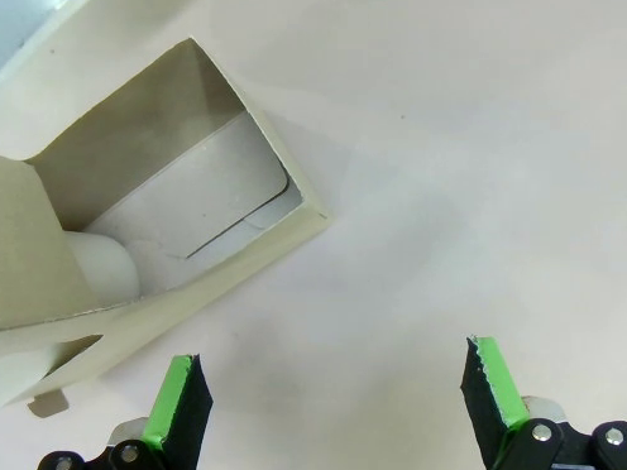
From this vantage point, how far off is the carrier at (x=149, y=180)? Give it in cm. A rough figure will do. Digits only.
26
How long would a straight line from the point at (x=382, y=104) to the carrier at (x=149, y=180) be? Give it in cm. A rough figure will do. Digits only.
14
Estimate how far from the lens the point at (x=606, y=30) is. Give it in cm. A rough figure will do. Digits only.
22
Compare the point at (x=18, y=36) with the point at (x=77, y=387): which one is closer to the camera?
point at (x=77, y=387)
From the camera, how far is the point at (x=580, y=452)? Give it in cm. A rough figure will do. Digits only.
8
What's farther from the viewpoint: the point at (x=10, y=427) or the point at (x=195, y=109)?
point at (x=10, y=427)
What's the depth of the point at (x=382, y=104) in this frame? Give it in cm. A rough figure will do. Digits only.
24
